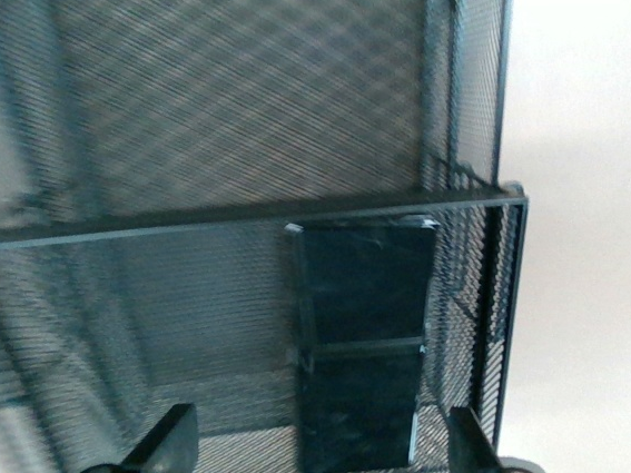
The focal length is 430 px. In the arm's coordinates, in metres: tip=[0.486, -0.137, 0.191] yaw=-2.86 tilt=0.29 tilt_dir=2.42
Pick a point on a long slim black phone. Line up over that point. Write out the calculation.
Long slim black phone: at (358, 348)
Spot straight below the gripper: (314, 340)
Gap right in the picture ~ 0.022 m
Gap up in the picture ~ -0.007 m
Picture right, in the arm's axes = (cos(yaw), sin(yaw)) = (cos(-2.86), sin(-2.86)) = (-0.961, -0.278)
Picture up, in the arm's axes = (-sin(yaw), cos(yaw)) = (0.278, -0.961)
Move = gap right * picture right + gap up * picture up = 0.022 * (-0.961, -0.278) + (-0.007) * (0.278, -0.961) = (-0.023, 0.001) m
New position = tip + move = (0.486, -0.137) + (-0.023, 0.001) = (0.463, -0.136) m
Length of the move = sqrt((-0.023)**2 + 0.001**2) = 0.023 m
Lined up to begin with (within 0.02 m)? 0.023 >= 0.02, so no
